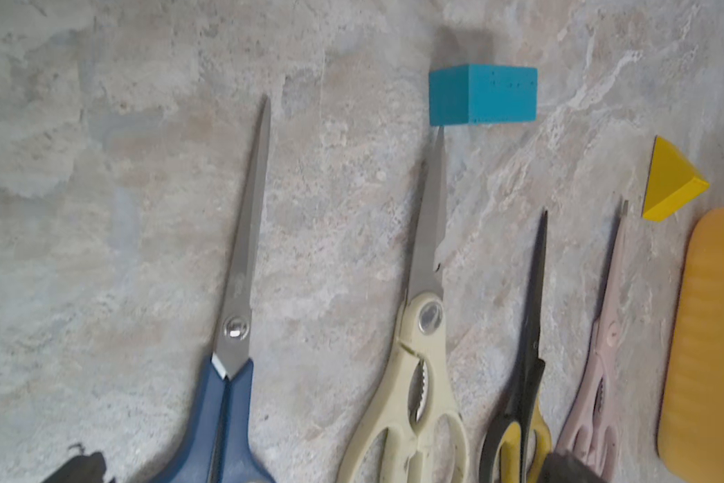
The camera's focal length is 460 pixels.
how far left-right is the broad bright blade @ column 237, row 307 relative to the hand 0.035 metres left
How far across, left or right, is the small yellow block @ column 675, row 186 from the jaws? 0.253 metres right
Please find the distance between the dark blue scissors and the gripper's fingertips. 0.103 metres
With depth held fixed, what translation aligns the gripper with the teal block @ column 477, row 93? 0.066 metres right; 0.037 metres up
